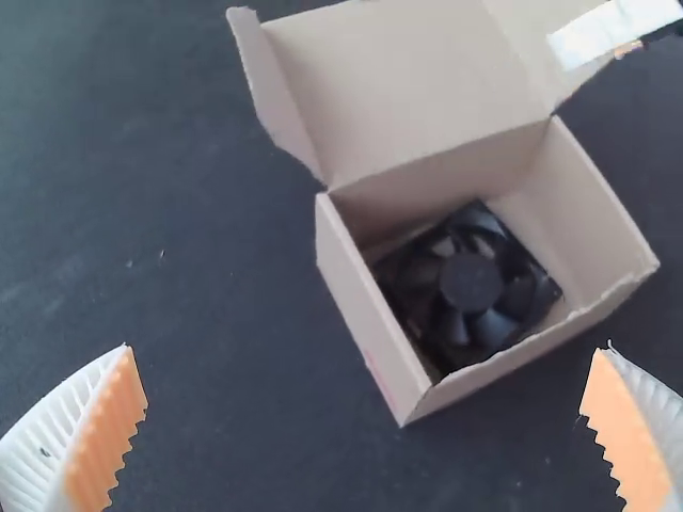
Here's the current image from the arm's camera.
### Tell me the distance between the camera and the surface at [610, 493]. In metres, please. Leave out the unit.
0.35

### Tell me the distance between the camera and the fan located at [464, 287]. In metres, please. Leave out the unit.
0.37

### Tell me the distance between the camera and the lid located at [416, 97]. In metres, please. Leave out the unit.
0.36

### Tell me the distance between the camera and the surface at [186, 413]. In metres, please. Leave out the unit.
0.35

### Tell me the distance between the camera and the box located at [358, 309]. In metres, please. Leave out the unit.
0.35

